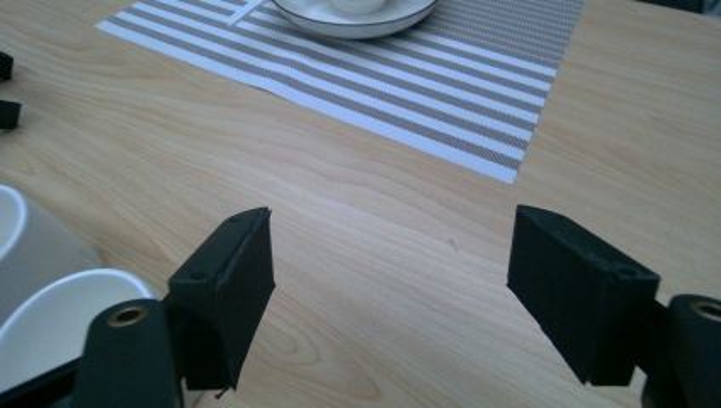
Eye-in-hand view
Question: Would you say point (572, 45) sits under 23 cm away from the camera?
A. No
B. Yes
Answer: A

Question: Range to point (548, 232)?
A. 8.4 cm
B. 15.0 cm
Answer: A

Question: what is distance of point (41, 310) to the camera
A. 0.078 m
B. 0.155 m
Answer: B

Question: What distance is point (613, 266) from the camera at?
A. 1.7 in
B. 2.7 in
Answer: B

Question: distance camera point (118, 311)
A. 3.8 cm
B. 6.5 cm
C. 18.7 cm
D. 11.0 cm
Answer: B

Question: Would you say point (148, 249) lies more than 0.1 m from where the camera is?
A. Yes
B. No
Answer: A

